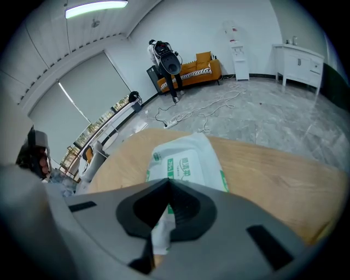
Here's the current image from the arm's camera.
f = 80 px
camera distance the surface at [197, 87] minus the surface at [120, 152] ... 1.5 m
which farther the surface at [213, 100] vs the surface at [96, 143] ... the surface at [96, 143]
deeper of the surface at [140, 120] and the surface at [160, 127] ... the surface at [140, 120]
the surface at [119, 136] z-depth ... 1.4 m
